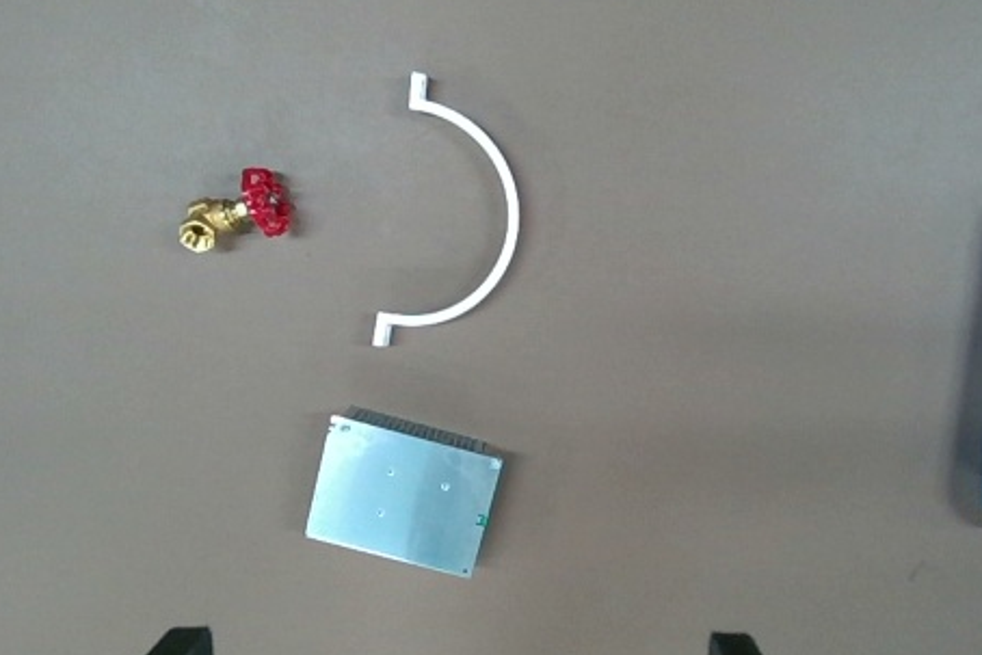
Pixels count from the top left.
<question>What's the actual width across the grey metal box at (403, 491)?</question>
<answer>Roughly 13.0 centimeters.</answer>
<question>Tell me how far it is between the white curved bracket at (388, 321) and the grey metal box at (403, 491).</question>
<answer>Roughly 12.8 centimeters.</answer>
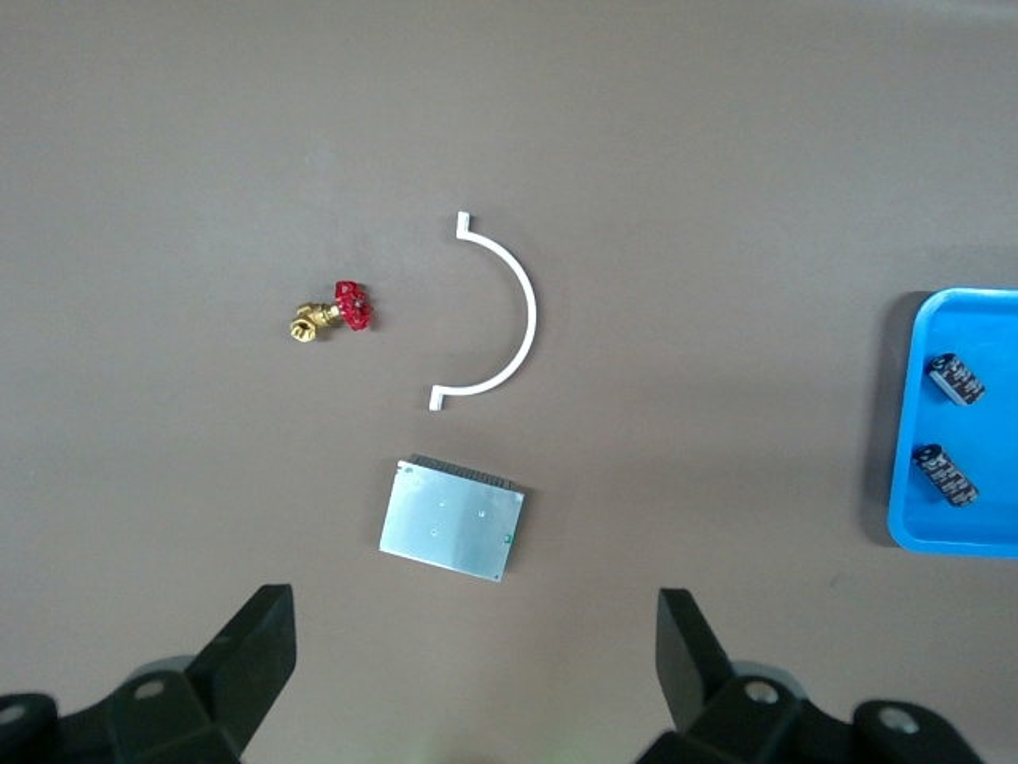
<question>Tell me how far it is between the electrolytic capacitor at (934, 462) and the grey metal box at (450, 518).</question>
<answer>Roughly 48.2 centimeters.</answer>
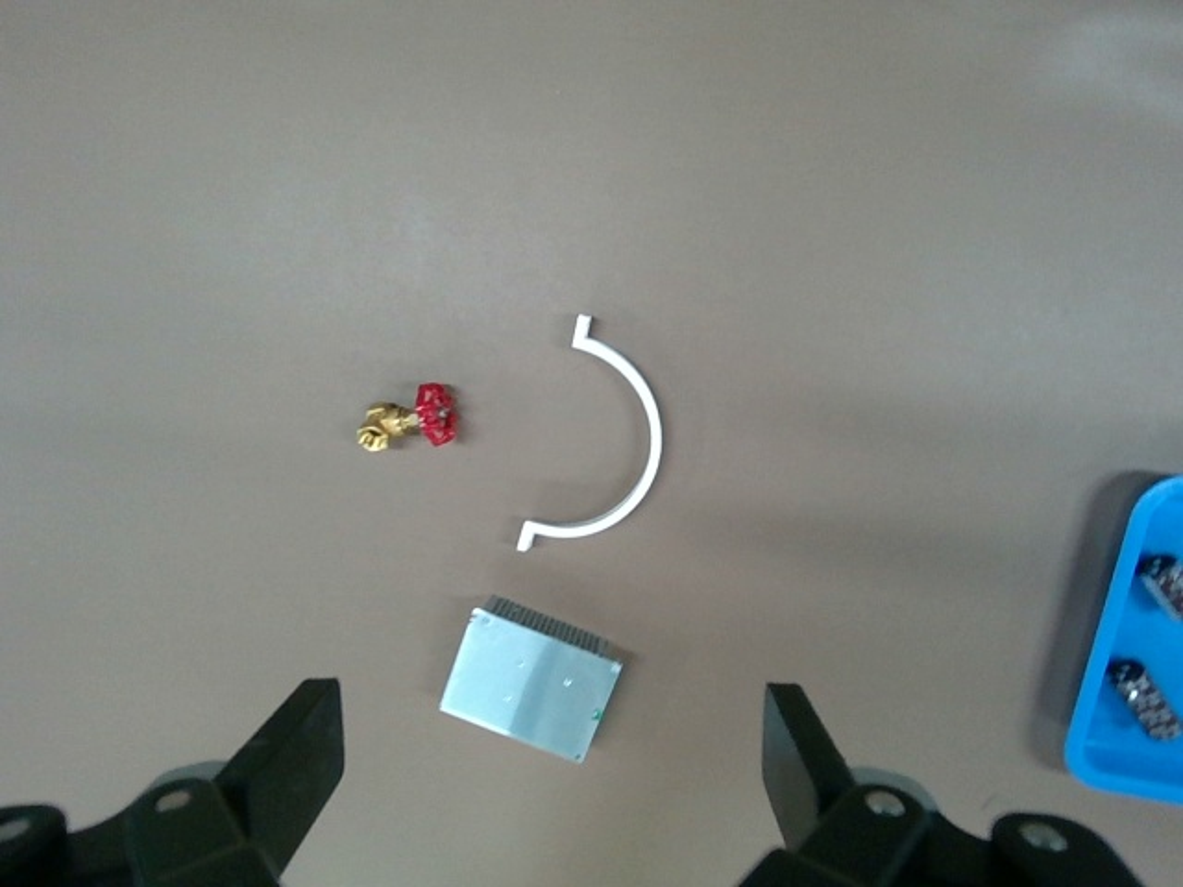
<question>Tell me how far it is between the white curved bracket at (561, 531) and the grey metal box at (531, 679).</question>
<answer>Roughly 12.7 centimeters.</answer>
